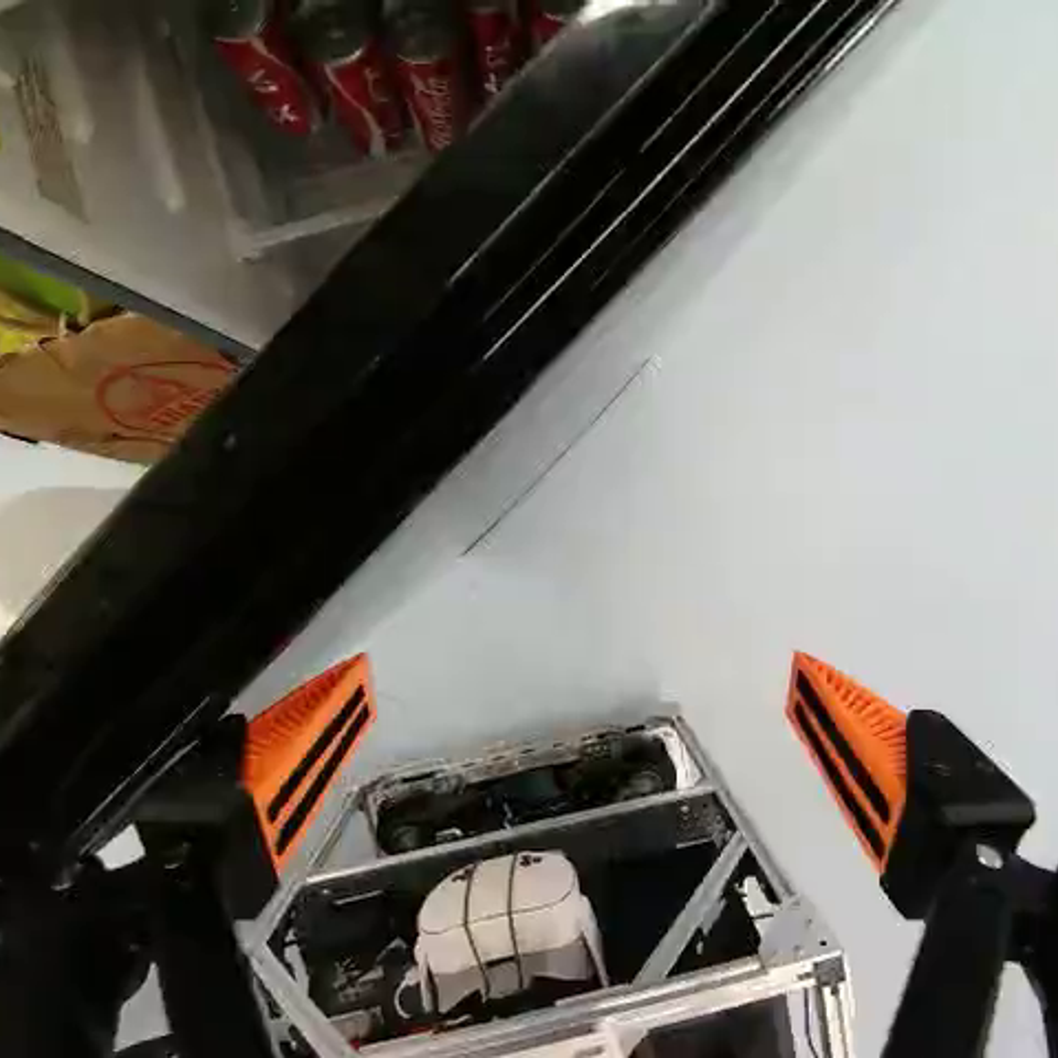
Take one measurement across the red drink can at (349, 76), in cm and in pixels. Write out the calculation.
Actual span ≈ 4.9 cm
Endpoints: (320, 87), (385, 64)
Apparent span = √((385 − 320)² + (87 − 64)²) = 69 px
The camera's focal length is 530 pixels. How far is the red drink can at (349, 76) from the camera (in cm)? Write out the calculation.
Distance = focal length × actual span ÷ apparent span = 530 × 4.9 ÷ 69 = 37.6 cm
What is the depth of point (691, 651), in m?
0.94
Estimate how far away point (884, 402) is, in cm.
90.5
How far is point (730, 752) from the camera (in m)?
0.96
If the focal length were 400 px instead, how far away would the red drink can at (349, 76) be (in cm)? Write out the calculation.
Distance = focal length × actual span ÷ apparent span = 400 × 4.9 ÷ 69 = 28.4 cm
